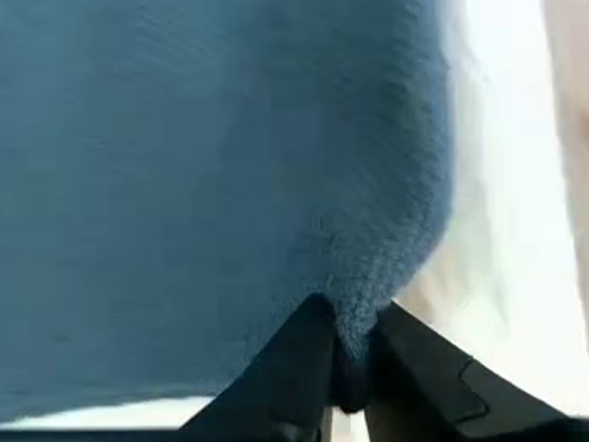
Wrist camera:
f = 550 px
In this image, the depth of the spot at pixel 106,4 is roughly 5.0 in.
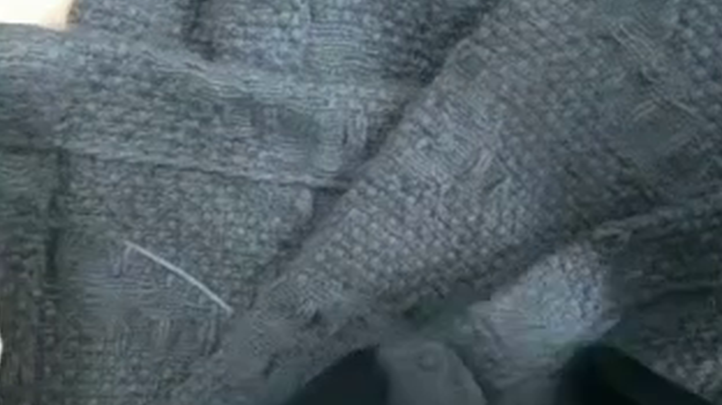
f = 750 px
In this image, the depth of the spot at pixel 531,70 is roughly 3.8 in.
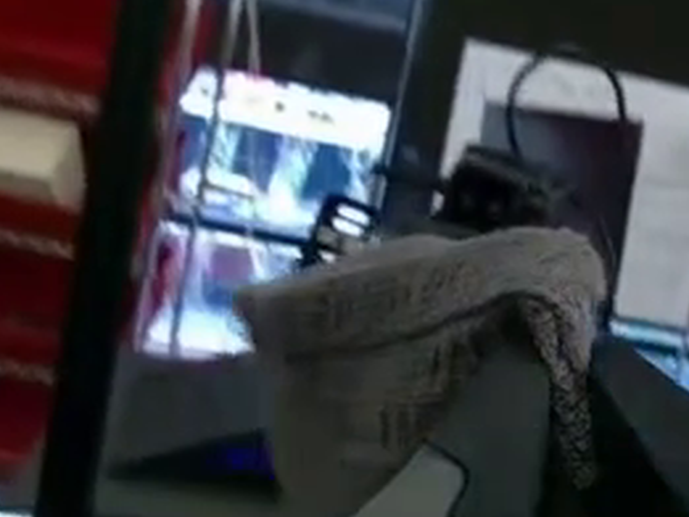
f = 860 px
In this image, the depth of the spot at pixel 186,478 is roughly 48.9 in.
